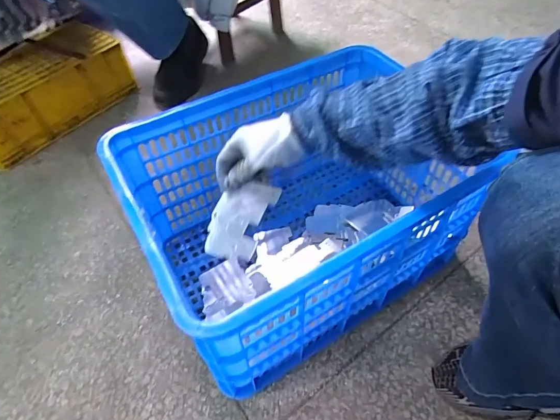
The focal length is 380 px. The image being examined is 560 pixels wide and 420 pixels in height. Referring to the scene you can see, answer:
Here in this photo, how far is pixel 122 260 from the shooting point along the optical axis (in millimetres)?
707

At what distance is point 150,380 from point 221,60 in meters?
0.90

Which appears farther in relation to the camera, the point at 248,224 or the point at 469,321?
the point at 469,321

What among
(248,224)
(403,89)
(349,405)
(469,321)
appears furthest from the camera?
(469,321)

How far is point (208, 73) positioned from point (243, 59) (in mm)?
128

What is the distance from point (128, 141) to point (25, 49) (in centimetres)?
58.6

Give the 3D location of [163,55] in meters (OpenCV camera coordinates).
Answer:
(-0.293, -0.391, 0.964)

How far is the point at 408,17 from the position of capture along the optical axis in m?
1.31

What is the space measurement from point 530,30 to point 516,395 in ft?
4.14

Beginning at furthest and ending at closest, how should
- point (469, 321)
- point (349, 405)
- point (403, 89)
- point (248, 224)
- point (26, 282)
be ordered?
point (26, 282), point (469, 321), point (349, 405), point (248, 224), point (403, 89)

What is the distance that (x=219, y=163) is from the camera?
1.622 ft

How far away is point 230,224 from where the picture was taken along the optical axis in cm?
47.7

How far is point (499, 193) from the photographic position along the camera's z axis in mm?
276

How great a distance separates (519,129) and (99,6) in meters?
0.76

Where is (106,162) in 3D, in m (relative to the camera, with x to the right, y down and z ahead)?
(-0.224, -0.062, 0.498)

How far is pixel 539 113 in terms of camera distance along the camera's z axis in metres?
0.26

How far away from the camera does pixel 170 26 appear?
35.29 inches

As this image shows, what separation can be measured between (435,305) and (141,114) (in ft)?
2.75

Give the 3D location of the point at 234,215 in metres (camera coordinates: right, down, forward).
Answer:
(-0.057, 0.007, 0.482)

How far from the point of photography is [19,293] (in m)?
0.68

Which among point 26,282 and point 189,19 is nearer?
point 26,282

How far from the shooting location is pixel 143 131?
21.62 inches

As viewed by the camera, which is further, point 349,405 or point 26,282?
point 26,282
